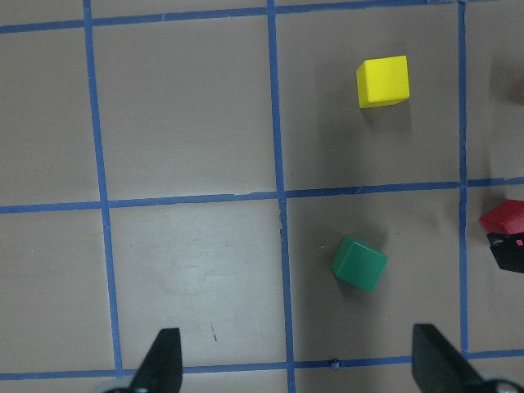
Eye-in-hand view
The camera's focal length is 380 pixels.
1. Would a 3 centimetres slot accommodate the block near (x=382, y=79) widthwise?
no
